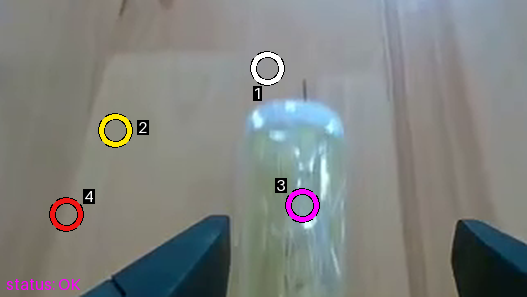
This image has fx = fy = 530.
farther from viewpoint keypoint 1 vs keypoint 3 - Keypoint 1.
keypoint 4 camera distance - 150 millimeters.
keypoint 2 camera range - 166 millimeters.
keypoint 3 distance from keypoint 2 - 66 millimeters.
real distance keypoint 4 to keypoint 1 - 76 millimeters.
